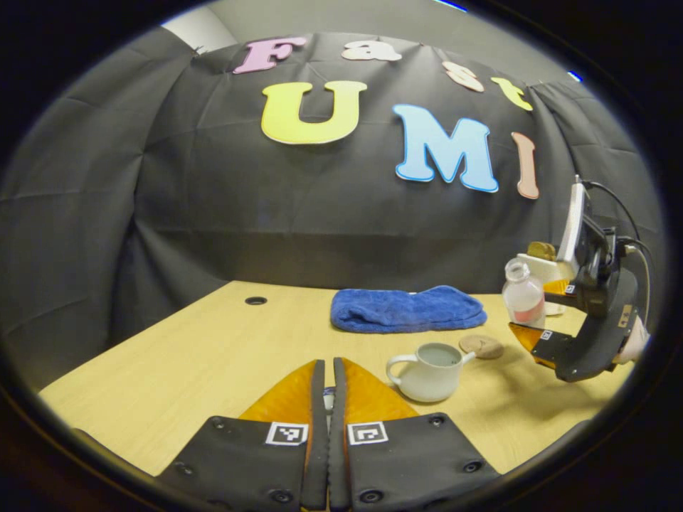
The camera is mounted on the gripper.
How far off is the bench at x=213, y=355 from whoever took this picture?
approx. 11.7 inches

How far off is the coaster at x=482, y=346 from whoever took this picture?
approx. 14.2 inches

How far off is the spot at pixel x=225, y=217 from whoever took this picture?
approx. 24.5 inches

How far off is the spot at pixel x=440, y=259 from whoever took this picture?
approx. 27.5 inches

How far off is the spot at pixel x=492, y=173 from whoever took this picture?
approx. 25.1 inches

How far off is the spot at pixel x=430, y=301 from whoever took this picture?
approx. 20.9 inches

